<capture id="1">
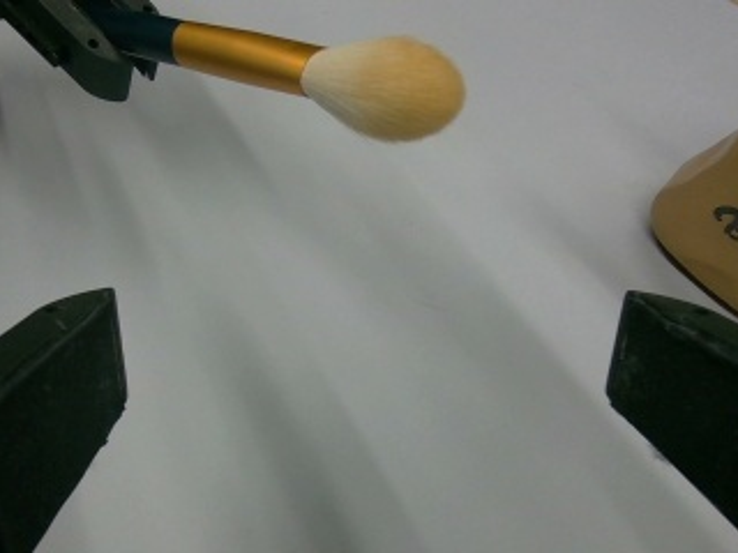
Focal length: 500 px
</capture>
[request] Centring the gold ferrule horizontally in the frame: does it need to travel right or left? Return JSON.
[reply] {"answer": "right"}
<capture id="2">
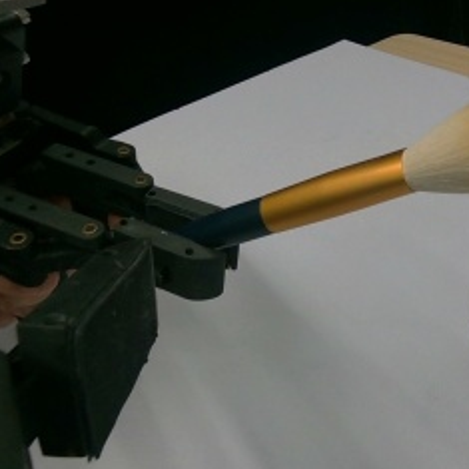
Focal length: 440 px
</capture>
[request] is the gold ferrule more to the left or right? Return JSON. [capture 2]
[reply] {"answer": "right"}
